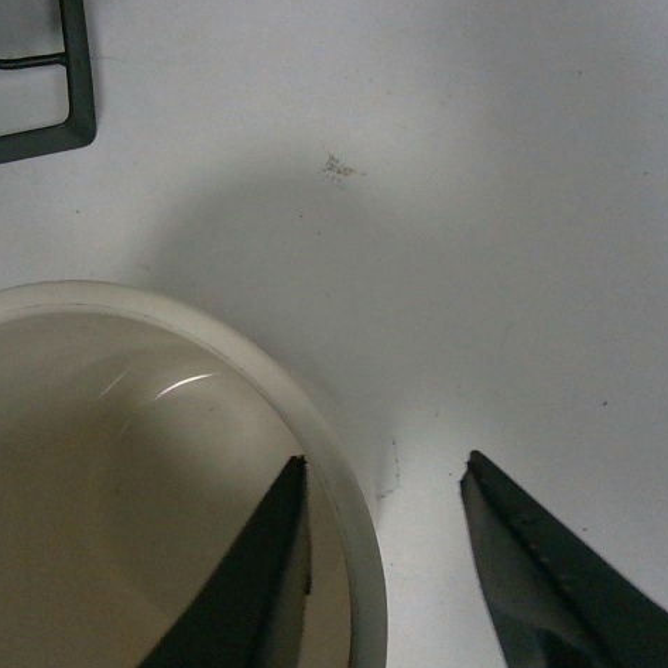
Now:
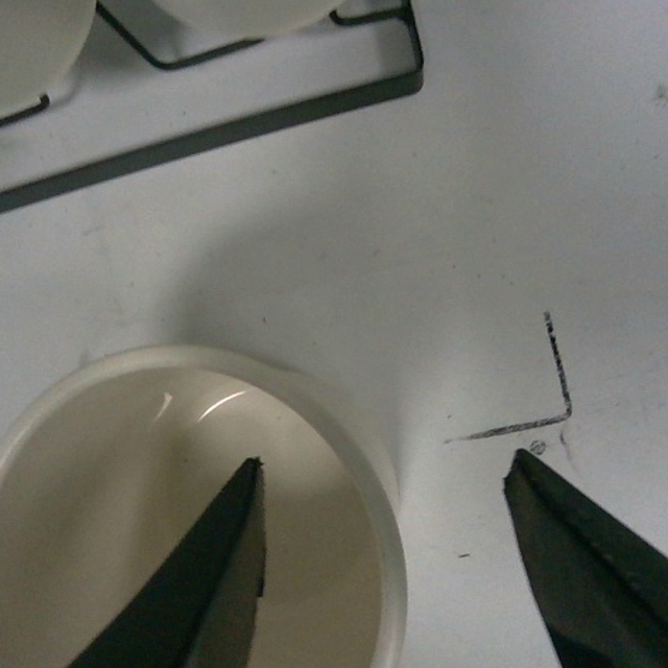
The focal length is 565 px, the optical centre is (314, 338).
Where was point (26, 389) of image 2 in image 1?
out of view
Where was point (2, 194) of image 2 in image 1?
out of view
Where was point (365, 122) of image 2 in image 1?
[39, 179]
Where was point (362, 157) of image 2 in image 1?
[30, 217]
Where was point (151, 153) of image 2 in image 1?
out of view
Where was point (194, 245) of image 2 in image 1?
out of view
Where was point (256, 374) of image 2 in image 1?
moved
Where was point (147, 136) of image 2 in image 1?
out of view
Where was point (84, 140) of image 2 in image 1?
out of view
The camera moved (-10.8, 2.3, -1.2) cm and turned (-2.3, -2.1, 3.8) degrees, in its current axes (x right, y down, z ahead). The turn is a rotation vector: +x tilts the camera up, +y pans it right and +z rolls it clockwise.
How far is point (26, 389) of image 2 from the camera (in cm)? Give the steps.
Match in image 1: out of view, so can't triangulate
Depth by eye ≈ 21.6 cm
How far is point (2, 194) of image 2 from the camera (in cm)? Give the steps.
Match in image 1: out of view, so can't triangulate
Depth by eye ≈ 21.9 cm
